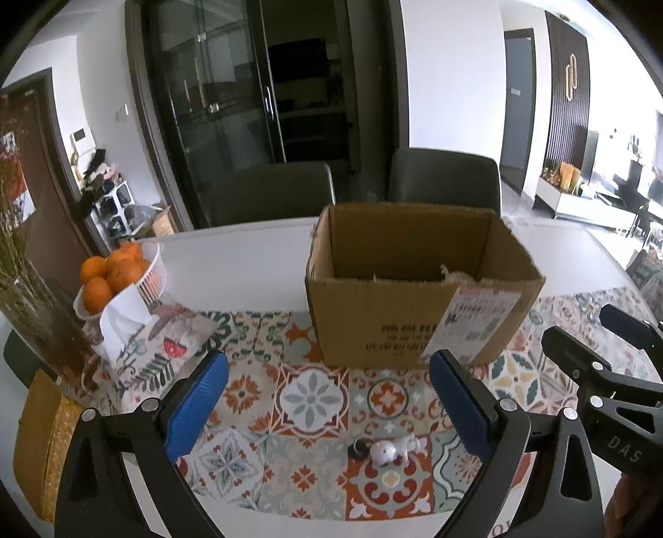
Of the small white figurine at [392, 449] and the patterned table runner at [315, 397], the one nearer the lens is the small white figurine.
Seen from the camera, the folded white paper at [124, 323] lies at a depth of 0.263 metres.
Straight-line distance, the folded white paper at [124, 323] to the small white figurine at [392, 449]: 0.364 metres.
Compared with the spot at [213, 324], the spot at [499, 111] is farther from the lens by 0.596 metres.
The distance from the camera to the spot at [114, 240] is 1.370 metres.
Seen from the camera, the spot at [332, 191] lies at a depth of 0.617 metres.
Along the camera's viewing axis, the spot at [159, 458] is 0.044 metres out.
Of the spot at [311, 469] and the spot at [143, 242], the shallower in depth is the spot at [311, 469].
